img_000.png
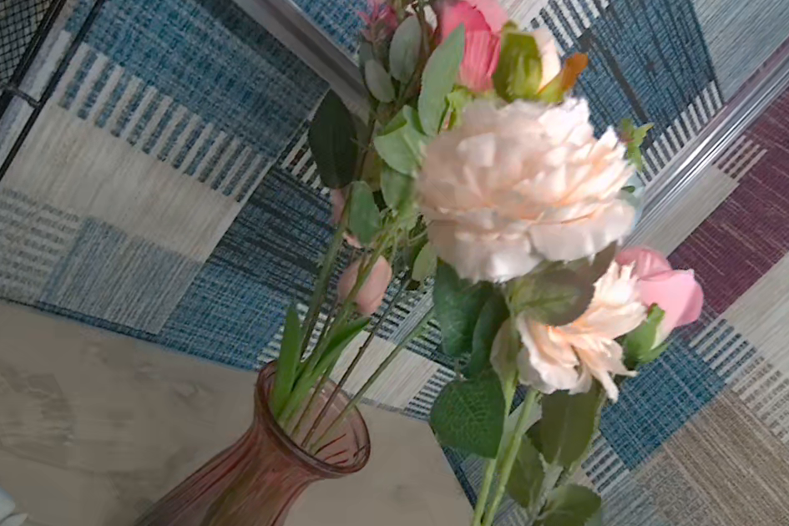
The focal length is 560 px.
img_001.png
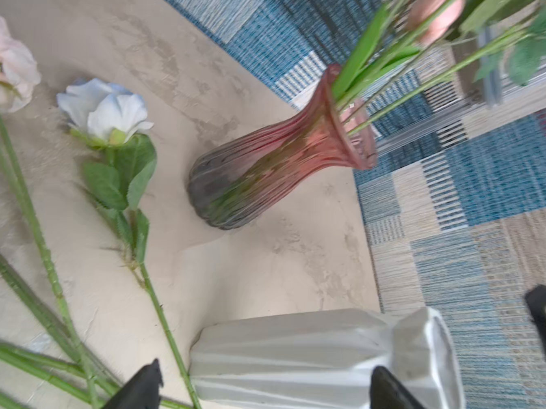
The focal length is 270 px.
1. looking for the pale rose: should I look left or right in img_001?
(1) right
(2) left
(2) left
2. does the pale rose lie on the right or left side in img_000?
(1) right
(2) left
(1) right
